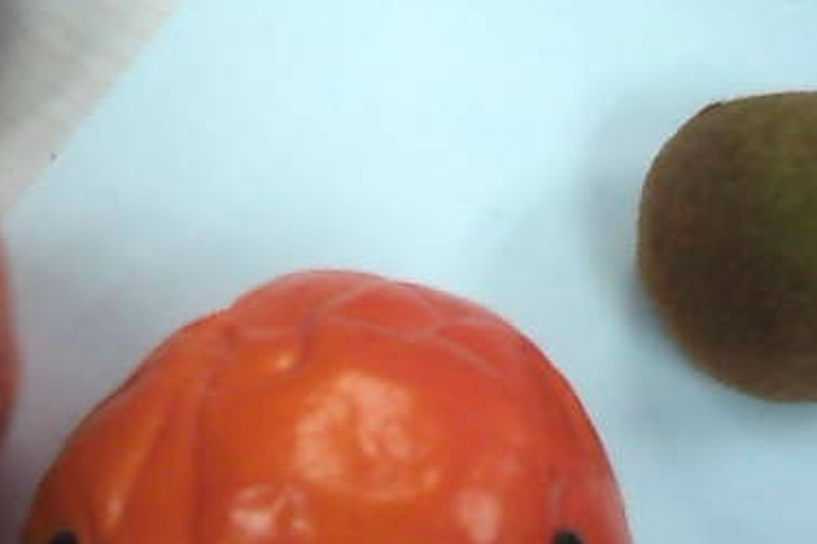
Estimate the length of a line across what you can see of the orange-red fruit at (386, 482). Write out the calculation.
Actual size ≈ 6.2 cm
Opposite edges: (42, 482), (614, 482)
Size in the image = 614 - 42 = 572 px
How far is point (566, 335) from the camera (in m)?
0.20
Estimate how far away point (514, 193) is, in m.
0.21
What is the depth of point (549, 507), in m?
0.10
